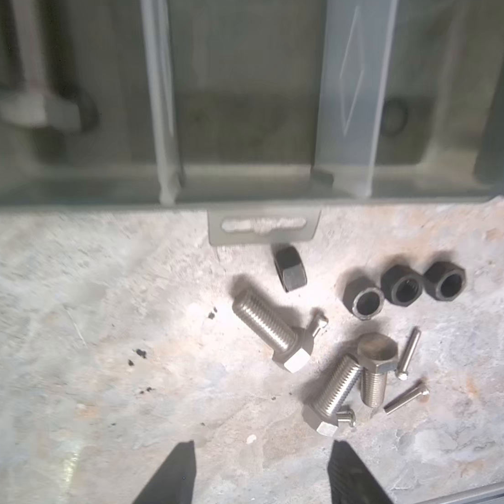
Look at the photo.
Q: If a rail moved the gripper sideways until it reached the hex bolt seen at (x=415, y=333), would it carry the gripper left or right in the camera image?
A: right
Q: If this photo were rotated a quarter turn clockwise, which part would the hex bolt seen at (x=415, y=333) end up in, bottom or top?
A: bottom
